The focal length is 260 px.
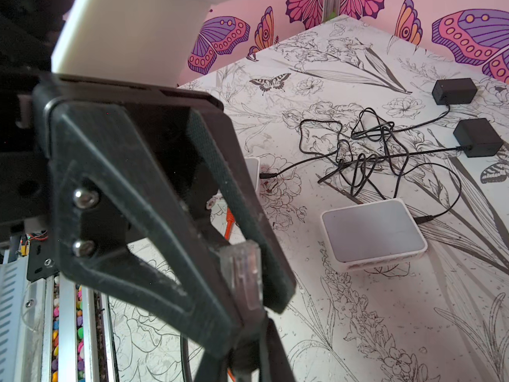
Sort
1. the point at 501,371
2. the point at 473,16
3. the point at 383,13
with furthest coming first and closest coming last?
the point at 383,13 → the point at 473,16 → the point at 501,371

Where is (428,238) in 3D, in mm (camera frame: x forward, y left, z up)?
(325, -207, -53)

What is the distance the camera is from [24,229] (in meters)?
0.099

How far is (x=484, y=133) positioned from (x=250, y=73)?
1.425 ft

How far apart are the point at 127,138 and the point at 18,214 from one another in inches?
2.17

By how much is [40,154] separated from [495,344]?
37.5 cm

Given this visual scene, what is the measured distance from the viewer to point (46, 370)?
0.285 m

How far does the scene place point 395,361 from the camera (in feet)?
0.847

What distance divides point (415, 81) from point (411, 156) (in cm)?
18.9

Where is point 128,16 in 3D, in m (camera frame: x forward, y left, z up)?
(0.088, 0.044, 0.057)

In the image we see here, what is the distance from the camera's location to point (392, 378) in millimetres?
251

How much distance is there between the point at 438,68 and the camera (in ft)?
1.687

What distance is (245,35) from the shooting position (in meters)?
0.692

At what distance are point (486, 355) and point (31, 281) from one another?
0.533 meters

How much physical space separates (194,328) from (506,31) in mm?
643

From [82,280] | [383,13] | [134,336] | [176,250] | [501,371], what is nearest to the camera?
[176,250]

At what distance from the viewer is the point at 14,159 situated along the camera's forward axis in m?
0.082

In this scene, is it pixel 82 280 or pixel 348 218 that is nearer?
pixel 82 280

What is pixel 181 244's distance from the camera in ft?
0.230

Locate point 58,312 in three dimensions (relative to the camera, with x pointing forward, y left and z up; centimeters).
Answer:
(32.3, 25.3, -14.7)

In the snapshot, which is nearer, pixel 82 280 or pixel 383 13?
pixel 82 280

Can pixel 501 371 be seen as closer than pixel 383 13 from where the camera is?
Yes

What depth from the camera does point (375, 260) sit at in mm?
298
